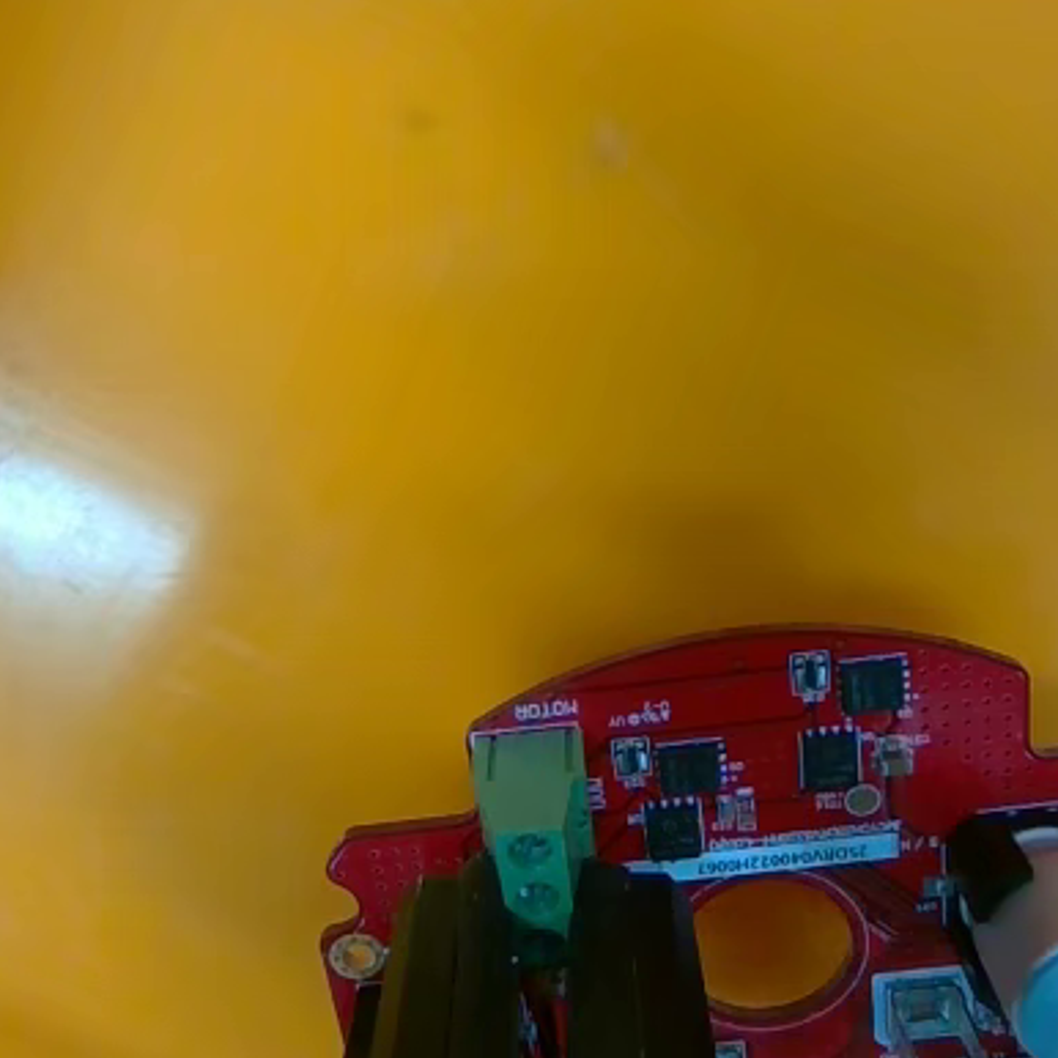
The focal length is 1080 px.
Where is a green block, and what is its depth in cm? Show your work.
Pixel: (533, 815)
Edges: (523, 727), (547, 931)
Span in pixels = √((547 − 523)² + (931 − 727)²) = 205 px
Physical span ≈ 1.9 cm
Distance = focal length × physical span / span in pixels = 1080 × 1.9 / 205 = 10.0 cm
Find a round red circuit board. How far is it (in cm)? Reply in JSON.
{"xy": [834, 829], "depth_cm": 11.2}
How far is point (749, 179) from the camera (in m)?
0.104
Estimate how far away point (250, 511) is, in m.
0.119
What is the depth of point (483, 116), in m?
0.103
